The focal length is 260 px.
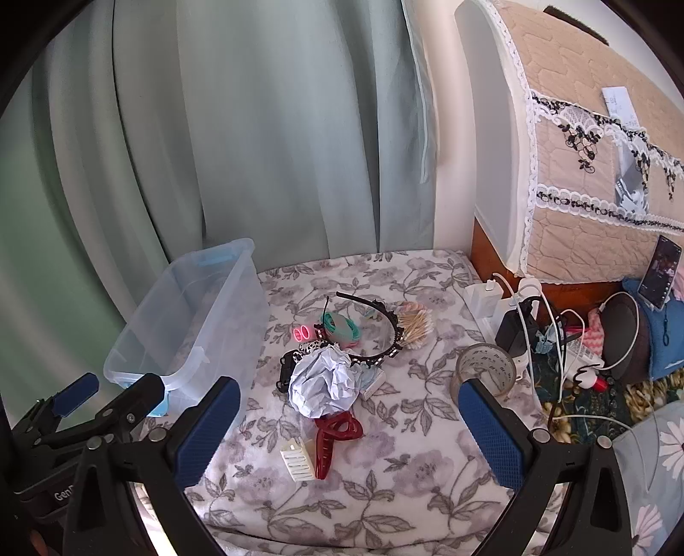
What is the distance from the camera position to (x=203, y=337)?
0.906 ft

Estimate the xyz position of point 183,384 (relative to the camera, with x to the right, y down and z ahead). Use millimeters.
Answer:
(-177, 91, 238)

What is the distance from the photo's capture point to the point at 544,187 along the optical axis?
276 millimetres

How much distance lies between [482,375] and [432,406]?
0.091 meters

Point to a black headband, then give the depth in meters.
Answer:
(372,329), 0.456 meters

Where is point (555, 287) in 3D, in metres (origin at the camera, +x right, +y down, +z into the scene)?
(0.385, -0.026, 0.373)

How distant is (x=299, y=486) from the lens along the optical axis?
0.275m

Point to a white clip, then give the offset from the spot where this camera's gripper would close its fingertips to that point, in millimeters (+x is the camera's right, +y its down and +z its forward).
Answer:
[297, 460], offset (-58, 152, 139)

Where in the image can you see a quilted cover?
(599, 150)

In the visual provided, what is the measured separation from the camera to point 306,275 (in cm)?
61.5

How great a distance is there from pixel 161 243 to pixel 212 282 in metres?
0.166

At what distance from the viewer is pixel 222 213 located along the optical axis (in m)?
0.503

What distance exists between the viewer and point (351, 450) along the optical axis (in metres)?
0.306

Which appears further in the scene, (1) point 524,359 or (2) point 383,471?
(1) point 524,359

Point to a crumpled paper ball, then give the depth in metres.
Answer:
(323,383), 0.310 metres

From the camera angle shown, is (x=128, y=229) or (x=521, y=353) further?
(x=128, y=229)

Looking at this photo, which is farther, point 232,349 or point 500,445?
point 232,349

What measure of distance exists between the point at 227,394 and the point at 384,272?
0.501 metres

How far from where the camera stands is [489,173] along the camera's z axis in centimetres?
37.1

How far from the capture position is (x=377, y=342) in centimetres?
43.2

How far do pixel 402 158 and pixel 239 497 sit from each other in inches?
24.10
